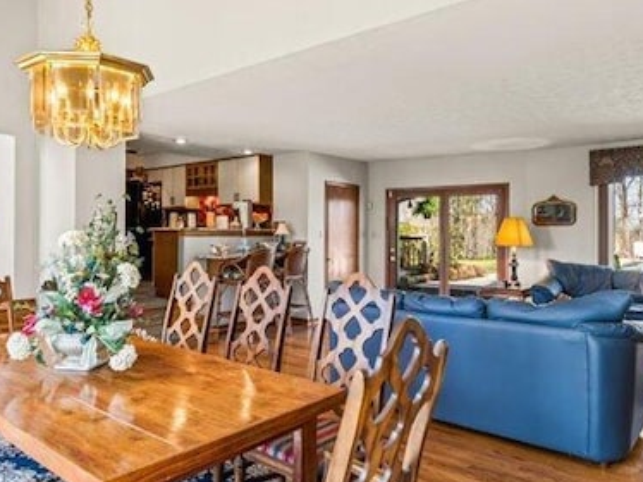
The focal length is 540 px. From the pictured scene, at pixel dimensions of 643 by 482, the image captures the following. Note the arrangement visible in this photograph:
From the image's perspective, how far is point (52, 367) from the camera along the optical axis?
81.3 inches

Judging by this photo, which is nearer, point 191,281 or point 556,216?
point 191,281

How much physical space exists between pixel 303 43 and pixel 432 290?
5900 mm

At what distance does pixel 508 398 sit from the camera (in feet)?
10.9

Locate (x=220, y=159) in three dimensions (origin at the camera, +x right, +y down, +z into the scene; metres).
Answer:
(-1.68, -1.35, 8.80)

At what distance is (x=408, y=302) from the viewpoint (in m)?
3.78

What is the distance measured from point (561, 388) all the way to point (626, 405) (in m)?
0.34

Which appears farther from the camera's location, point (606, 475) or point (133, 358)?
point (606, 475)

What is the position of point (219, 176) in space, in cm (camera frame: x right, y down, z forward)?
(-172, -107, 885)

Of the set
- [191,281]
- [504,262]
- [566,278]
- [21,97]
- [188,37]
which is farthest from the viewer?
[504,262]

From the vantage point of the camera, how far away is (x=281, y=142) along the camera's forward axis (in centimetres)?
676

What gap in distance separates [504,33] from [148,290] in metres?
7.16

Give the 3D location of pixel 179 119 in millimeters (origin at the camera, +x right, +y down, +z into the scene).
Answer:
(-1422, -1208, 5270)

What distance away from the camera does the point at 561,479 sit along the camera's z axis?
9.64ft

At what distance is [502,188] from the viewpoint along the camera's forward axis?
7.81 m

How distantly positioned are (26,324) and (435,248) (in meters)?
7.03

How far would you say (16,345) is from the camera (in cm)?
202

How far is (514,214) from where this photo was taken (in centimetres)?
770

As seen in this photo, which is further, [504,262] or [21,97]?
[504,262]

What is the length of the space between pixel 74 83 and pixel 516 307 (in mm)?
2745

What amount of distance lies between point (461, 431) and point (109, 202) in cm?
390

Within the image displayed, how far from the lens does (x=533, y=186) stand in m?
7.57

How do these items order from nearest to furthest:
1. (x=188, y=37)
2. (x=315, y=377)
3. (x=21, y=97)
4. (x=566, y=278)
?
(x=315, y=377) → (x=188, y=37) → (x=21, y=97) → (x=566, y=278)
